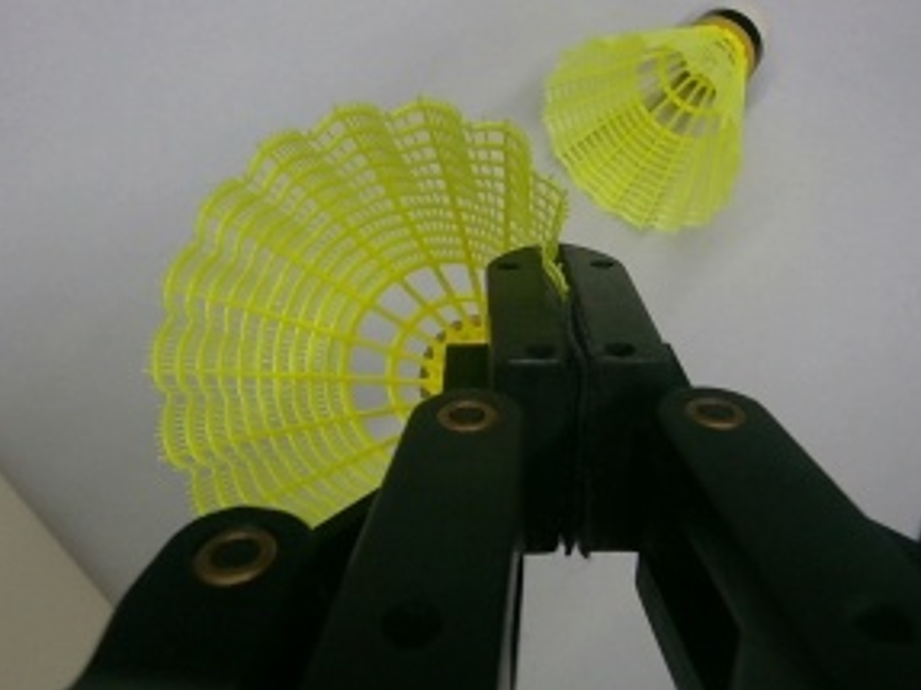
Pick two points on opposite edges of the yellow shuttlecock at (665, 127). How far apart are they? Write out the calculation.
Real size ≈ 6.0 cm
Edges: (557, 154), (744, 108)
Apparent size = √((744 - 557)² + (154 - 108)²) = 193 px
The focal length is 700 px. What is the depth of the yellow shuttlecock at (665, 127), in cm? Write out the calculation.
Depth = focal length × real size / apparent size = 700 × 6.0 / 193 = 21.8 cm
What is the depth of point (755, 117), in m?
0.249
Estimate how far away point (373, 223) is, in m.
0.171
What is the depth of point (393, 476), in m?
0.070
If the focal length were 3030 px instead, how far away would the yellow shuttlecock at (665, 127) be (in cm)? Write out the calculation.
Depth = focal length × real size / apparent size = 3030 × 6.0 / 193 = 94.2 cm
